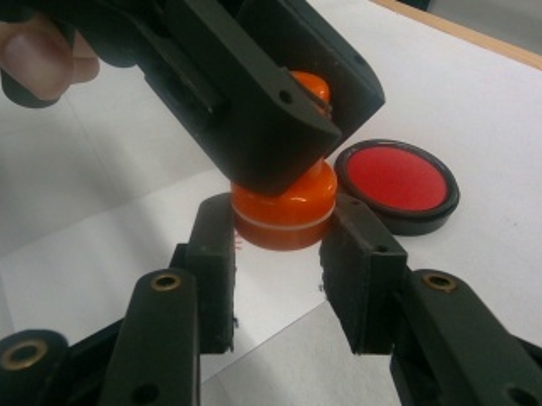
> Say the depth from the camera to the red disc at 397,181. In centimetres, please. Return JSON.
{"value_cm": 21.0}
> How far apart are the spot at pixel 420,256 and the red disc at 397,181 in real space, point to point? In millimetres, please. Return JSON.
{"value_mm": 44}
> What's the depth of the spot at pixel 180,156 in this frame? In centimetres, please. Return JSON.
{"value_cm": 22.9}
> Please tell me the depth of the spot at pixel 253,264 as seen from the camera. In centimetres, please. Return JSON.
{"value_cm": 17.7}
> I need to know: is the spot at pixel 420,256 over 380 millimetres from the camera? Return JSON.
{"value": false}
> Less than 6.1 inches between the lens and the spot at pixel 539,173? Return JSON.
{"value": false}
